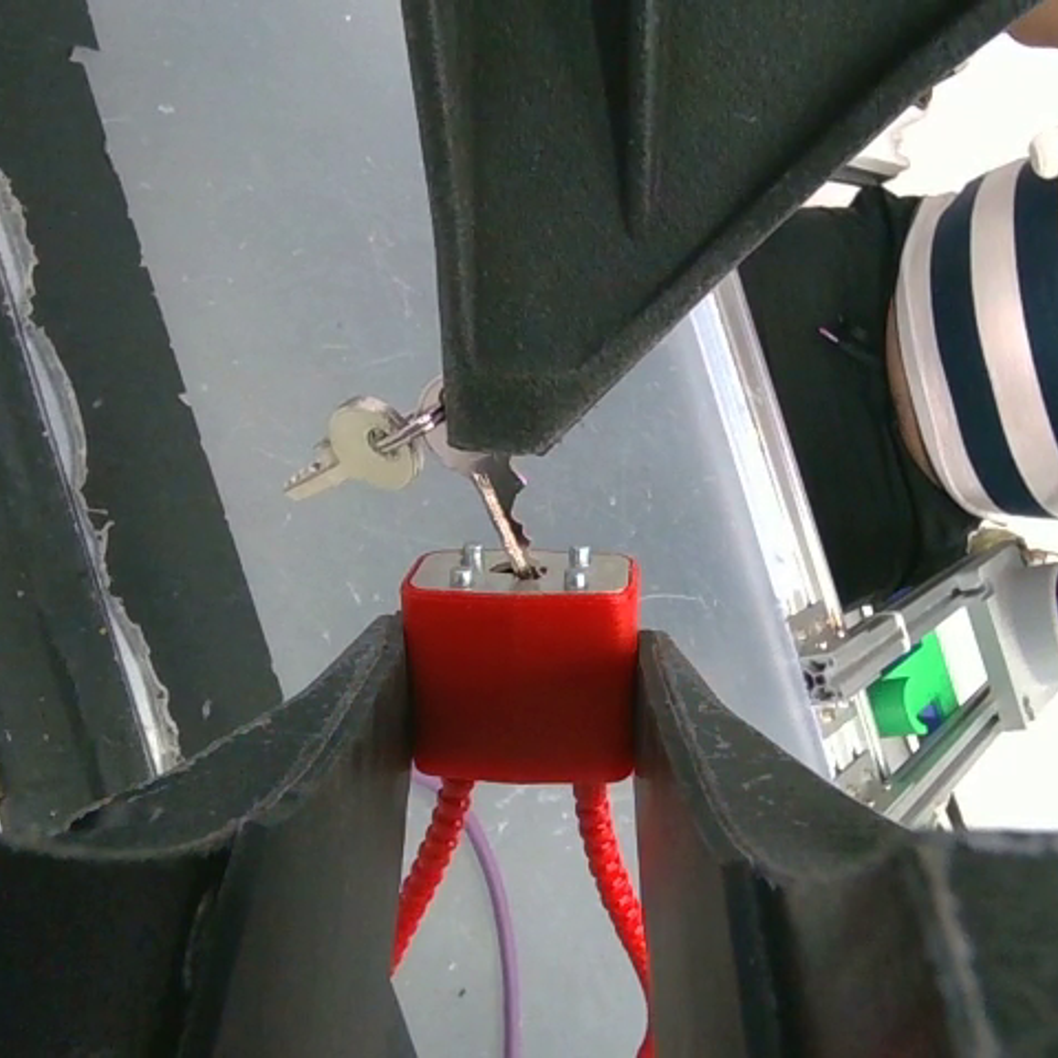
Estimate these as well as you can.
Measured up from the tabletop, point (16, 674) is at 0 millimeters.
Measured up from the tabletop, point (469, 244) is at 282 millimeters.
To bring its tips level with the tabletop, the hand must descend 248 millimeters.
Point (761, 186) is 310 millimeters above the tabletop.
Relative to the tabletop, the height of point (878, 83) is 324 millimeters.
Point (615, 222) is 296 millimeters above the tabletop.
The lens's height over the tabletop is 358 millimeters.
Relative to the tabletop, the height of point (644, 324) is 293 millimeters.
